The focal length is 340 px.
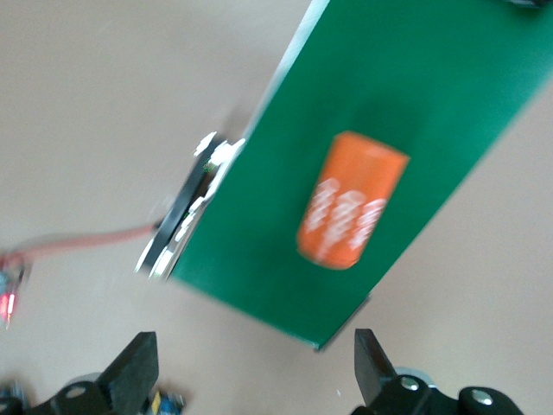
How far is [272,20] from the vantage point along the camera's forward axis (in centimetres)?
26.1

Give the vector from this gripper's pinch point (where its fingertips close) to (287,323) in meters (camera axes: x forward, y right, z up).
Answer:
(0.128, 0.017, -0.036)

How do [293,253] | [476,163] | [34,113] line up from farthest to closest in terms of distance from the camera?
[34,113] > [293,253] > [476,163]

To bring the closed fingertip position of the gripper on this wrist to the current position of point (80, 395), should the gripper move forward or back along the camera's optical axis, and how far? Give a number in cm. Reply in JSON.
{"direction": "back", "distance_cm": 6.4}

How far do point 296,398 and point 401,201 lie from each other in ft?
1.027

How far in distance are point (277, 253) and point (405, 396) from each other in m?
0.172

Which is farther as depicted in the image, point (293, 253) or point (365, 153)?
point (293, 253)

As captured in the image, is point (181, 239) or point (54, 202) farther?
point (54, 202)

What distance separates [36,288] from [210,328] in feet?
0.658

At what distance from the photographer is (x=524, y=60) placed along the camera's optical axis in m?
0.202

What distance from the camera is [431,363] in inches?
15.44

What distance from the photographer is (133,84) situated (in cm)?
28.5

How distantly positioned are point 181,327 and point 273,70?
29.5 cm

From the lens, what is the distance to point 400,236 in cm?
25.2

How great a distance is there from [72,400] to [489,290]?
1.245 ft

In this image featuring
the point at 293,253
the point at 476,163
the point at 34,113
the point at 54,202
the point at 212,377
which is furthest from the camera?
the point at 212,377

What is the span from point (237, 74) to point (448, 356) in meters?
0.382

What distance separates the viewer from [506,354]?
38.3cm

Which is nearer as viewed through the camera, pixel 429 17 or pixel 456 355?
pixel 429 17

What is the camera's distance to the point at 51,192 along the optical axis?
1.074 ft

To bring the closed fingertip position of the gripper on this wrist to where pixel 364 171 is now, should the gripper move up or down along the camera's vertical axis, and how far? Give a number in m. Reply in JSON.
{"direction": "up", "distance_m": 0.085}

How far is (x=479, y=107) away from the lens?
8.40 inches

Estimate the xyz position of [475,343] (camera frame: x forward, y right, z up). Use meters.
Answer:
(0.378, 0.224, -0.151)

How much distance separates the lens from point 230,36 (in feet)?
0.877

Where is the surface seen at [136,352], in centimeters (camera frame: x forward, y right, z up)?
(12.8, -5.5, -5.4)

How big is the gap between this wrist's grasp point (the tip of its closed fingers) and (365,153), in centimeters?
11.5

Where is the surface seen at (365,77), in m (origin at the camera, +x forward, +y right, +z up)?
(0.211, 0.054, 0.085)
